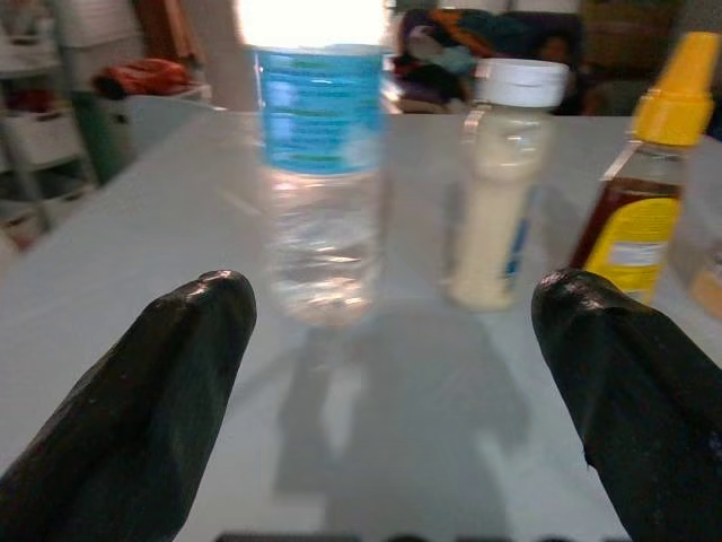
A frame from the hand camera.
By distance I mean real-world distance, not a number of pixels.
How much is the distance from pixel [700, 127] to pixel [472, 267]? Roughly is fine.
13 cm.
How far does the camera sit from pixel [617, 385]? Roughly is fine.
7 cm.
How far apart are pixel [635, 329] and pixel [692, 84] in real space, point to point? Roughly is fine.
21 cm.
What's the distance to pixel [357, 164] from the camera position? Roughly is fine.
21 cm.
Tell me the distance between the camera and pixel [499, 525]. Roughly is fine.
17 cm.
